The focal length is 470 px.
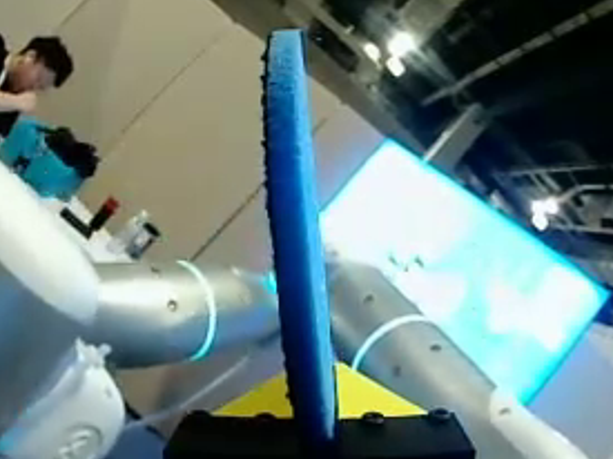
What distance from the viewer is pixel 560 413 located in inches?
82.05

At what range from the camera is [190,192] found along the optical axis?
2.17m

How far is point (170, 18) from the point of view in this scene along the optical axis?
228.0 centimetres

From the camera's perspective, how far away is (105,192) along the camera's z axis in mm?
2183

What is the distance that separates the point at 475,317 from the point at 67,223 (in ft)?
4.95

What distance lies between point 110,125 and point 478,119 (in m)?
5.76

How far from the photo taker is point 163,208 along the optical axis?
7.115 feet

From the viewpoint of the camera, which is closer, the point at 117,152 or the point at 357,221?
the point at 357,221

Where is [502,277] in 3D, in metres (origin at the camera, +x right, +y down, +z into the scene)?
(0.644, 0.168, 1.461)

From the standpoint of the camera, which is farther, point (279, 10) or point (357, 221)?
point (279, 10)

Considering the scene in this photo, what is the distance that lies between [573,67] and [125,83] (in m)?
4.61

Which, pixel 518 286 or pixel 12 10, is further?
pixel 12 10

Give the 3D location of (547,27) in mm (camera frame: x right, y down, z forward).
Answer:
(2590, -2127, 4256)

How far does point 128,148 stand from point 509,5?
4336mm

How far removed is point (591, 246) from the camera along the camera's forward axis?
6775 millimetres

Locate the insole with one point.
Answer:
[297, 310]

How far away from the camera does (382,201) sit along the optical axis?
1741mm

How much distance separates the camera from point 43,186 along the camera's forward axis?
1618 mm
